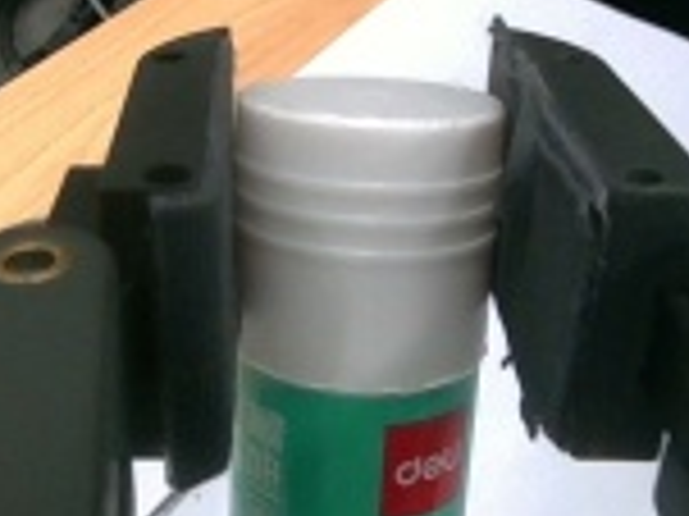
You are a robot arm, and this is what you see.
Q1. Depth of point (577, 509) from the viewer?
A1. Point (577, 509) sits 271 mm from the camera.

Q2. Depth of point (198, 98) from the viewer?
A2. Point (198, 98) sits 97 mm from the camera.

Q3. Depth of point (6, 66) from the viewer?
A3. Point (6, 66) sits 1328 mm from the camera.

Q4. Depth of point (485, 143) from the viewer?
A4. Point (485, 143) sits 100 mm from the camera.

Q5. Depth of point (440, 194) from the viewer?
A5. Point (440, 194) sits 98 mm from the camera.

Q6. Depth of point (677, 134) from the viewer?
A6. Point (677, 134) sits 379 mm from the camera.

